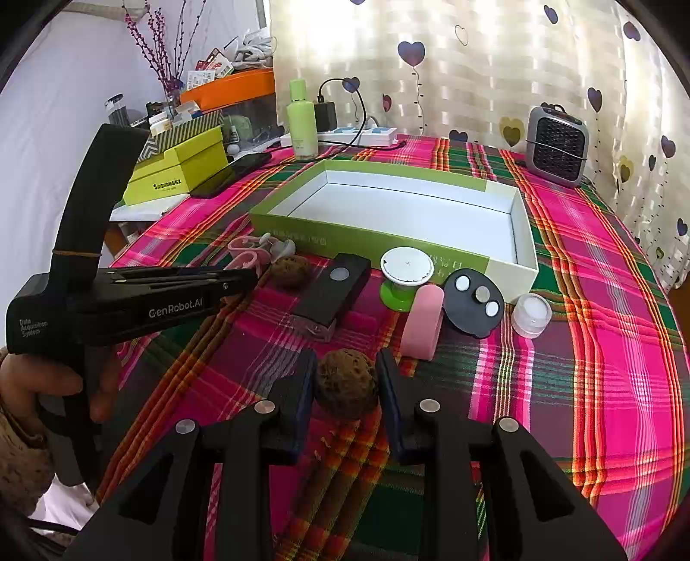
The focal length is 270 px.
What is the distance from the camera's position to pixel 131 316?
8.4 centimetres

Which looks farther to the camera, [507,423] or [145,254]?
[145,254]

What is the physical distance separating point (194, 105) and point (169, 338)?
65.4cm

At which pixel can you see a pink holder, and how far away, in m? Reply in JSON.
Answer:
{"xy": [423, 322], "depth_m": 0.143}

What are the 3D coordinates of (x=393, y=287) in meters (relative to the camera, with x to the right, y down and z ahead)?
(0.034, -0.002, 0.177)

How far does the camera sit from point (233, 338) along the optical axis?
0.17m

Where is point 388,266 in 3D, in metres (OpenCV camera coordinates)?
(0.028, -0.015, 0.164)

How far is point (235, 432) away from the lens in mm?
65

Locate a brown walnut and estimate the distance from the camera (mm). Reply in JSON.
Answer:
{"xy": [347, 384], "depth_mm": 96}

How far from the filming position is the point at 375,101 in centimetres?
53.1

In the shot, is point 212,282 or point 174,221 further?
point 174,221

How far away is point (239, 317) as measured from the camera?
18.7cm

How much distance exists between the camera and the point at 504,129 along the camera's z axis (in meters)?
0.46

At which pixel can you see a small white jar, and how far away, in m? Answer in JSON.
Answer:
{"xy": [533, 315], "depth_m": 0.139}

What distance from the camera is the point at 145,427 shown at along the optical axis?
12.5cm

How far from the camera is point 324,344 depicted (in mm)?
164

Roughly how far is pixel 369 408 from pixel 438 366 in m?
0.06

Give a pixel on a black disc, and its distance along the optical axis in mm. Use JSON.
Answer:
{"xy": [475, 309], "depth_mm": 155}

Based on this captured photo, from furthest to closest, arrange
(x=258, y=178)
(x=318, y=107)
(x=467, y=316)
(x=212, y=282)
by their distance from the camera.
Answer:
(x=318, y=107), (x=258, y=178), (x=467, y=316), (x=212, y=282)

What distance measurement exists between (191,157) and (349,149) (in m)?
0.31

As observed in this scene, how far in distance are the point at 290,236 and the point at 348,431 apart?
163 millimetres
